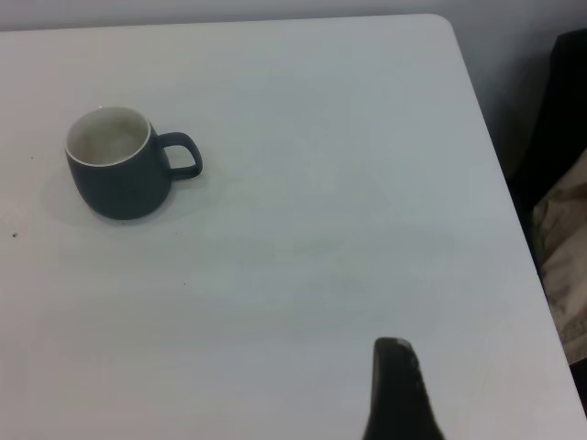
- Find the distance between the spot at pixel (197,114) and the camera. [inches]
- 26.1 inches.
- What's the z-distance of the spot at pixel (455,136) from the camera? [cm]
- 63.9 centimetres.
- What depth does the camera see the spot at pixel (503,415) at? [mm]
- 466 millimetres.
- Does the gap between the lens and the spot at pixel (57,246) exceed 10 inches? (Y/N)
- Y.
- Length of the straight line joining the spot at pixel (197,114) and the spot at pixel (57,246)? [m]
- 0.221 metres.
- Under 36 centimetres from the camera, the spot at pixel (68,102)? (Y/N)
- N.
